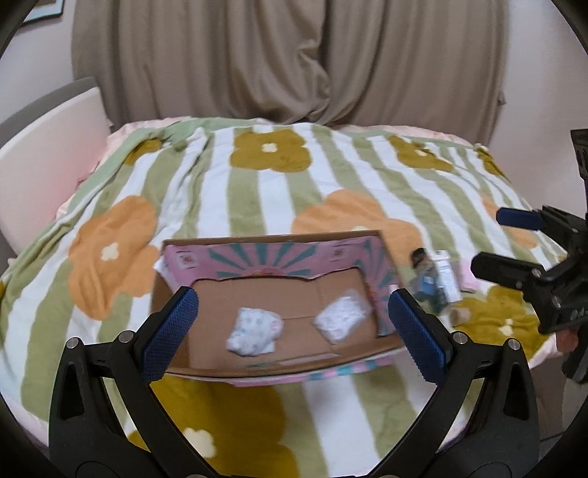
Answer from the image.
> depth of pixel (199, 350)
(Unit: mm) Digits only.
270
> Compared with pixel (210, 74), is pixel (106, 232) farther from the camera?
No
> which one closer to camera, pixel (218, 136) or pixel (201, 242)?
pixel (201, 242)
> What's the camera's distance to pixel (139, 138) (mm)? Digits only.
508
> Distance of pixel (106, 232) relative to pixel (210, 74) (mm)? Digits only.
728
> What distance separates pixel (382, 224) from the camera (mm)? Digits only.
463
